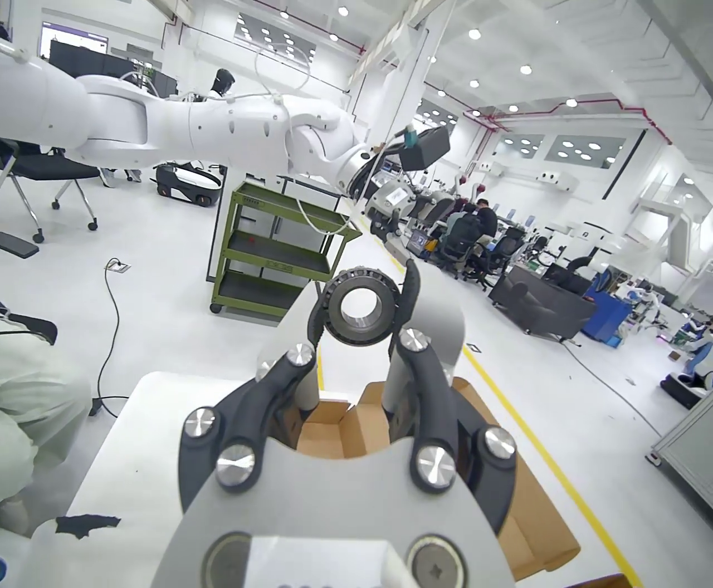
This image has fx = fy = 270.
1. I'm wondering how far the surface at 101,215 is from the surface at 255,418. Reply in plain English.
Somewhere around 9.5ft.
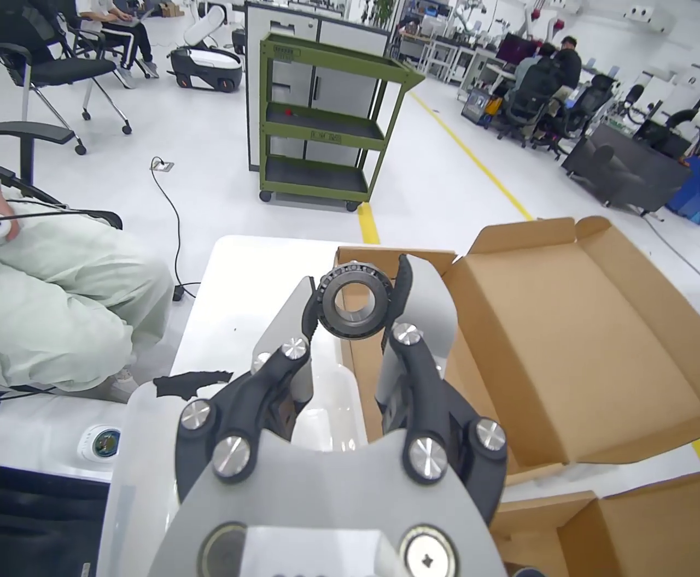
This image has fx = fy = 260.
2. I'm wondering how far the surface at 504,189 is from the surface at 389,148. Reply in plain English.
Somewhere around 3.5ft.
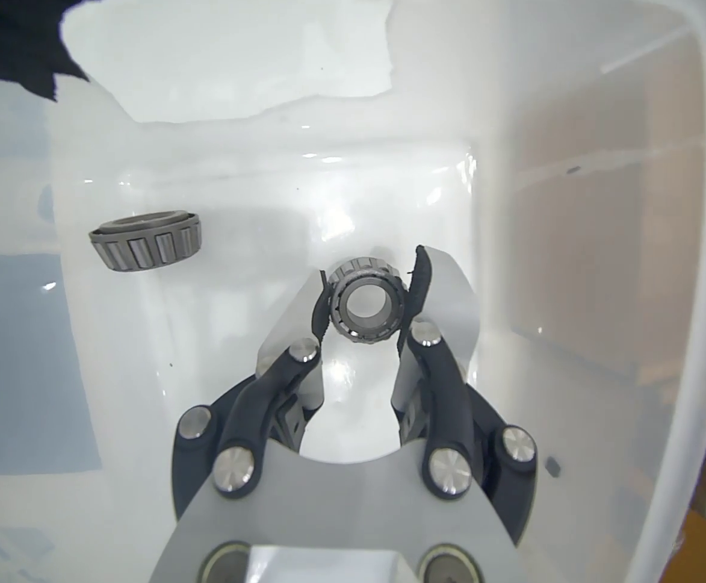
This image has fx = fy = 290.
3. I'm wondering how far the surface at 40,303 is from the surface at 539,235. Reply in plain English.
Somewhere around 0.7ft.
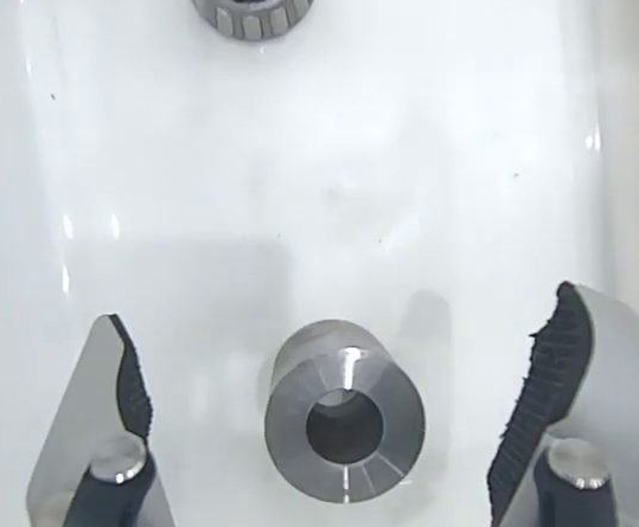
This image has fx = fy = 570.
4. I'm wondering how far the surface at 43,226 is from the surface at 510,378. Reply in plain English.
Somewhere around 0.5ft.
